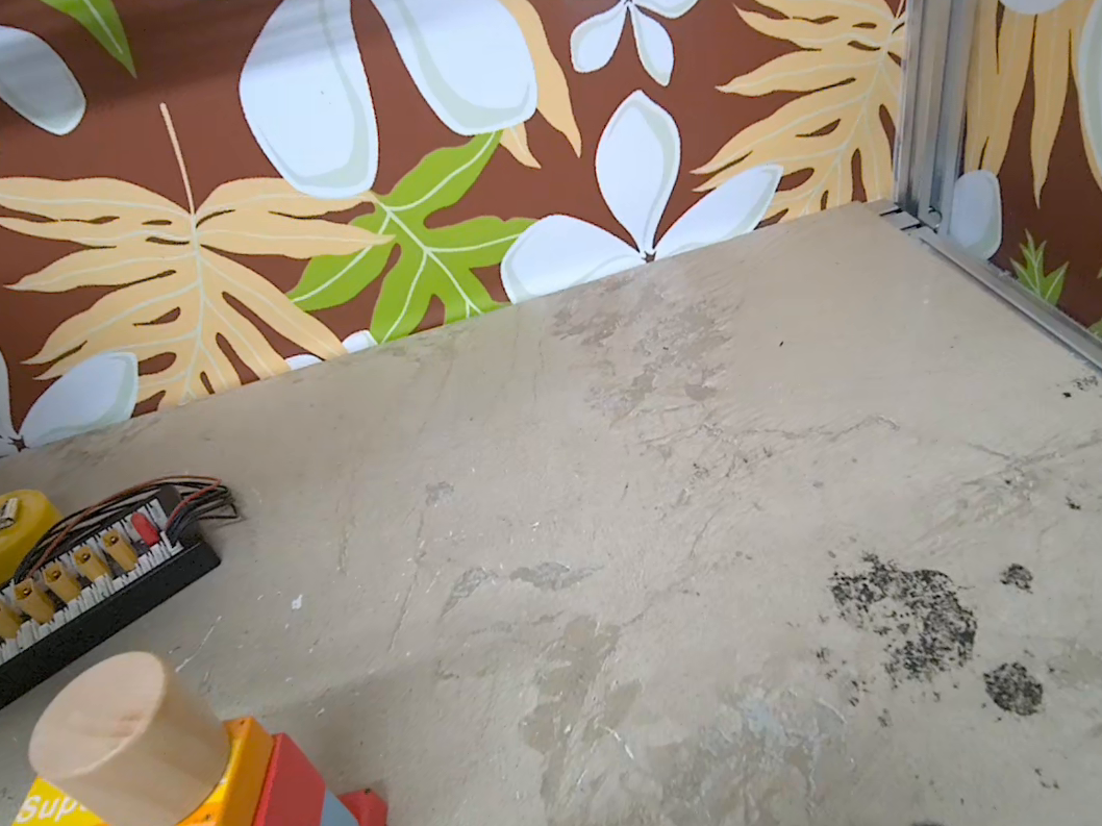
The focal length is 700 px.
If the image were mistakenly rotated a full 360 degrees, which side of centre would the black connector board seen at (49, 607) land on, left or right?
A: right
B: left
B
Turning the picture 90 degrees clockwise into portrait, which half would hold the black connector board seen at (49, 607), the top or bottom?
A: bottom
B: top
B
